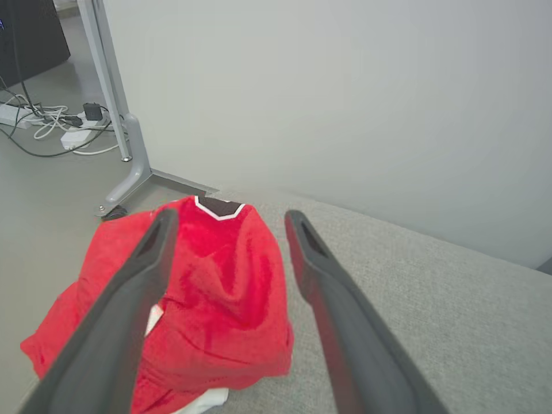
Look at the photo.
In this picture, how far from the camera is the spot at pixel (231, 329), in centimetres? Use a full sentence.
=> The range from the camera to the spot at pixel (231, 329) is 15.8 centimetres.
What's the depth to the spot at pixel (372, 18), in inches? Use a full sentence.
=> The spot at pixel (372, 18) appears at a camera distance of 16.5 inches.
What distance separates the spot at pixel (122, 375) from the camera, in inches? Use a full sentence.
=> The spot at pixel (122, 375) appears at a camera distance of 2.2 inches.
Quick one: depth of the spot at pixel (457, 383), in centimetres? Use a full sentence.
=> The spot at pixel (457, 383) sits 21.5 centimetres from the camera.
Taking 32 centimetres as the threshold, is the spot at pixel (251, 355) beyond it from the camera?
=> No.
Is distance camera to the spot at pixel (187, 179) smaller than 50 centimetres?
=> No.
